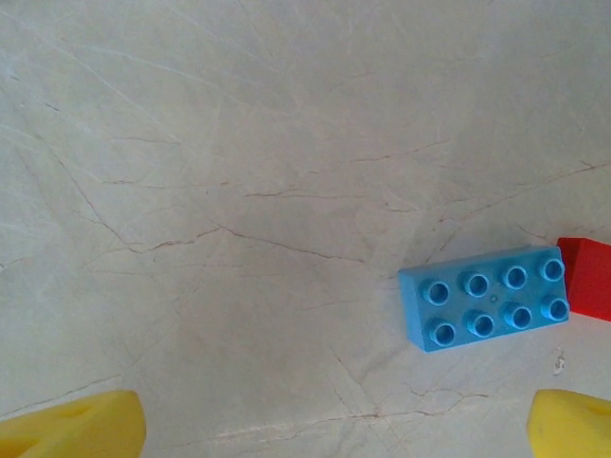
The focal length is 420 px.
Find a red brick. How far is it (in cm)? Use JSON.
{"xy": [607, 280], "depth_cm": 17.5}
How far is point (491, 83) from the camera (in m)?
0.18
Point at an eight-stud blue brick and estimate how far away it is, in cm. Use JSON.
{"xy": [485, 298], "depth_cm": 16.3}
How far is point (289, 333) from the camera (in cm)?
17.2
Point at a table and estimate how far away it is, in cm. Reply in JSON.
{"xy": [212, 159], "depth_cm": 16.4}
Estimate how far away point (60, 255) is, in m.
0.16
